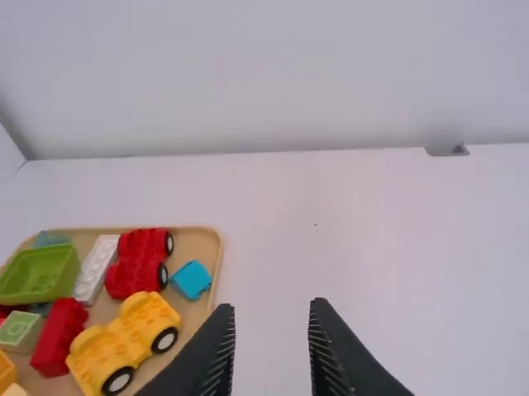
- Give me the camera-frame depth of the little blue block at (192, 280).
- About 13.5 inches
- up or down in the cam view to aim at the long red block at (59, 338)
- Down
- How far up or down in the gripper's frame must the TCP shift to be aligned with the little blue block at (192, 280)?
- Down 6.1 inches
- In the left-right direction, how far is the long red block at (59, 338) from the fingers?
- Left 7.7 inches
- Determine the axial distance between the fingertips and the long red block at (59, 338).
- About 5.4 inches
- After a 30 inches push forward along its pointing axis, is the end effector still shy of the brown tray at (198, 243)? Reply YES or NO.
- NO
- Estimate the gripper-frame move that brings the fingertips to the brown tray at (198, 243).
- Left 3.7 inches; down 6.2 inches; forward 10.8 inches
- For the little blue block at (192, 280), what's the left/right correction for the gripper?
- Left 3.3 inches
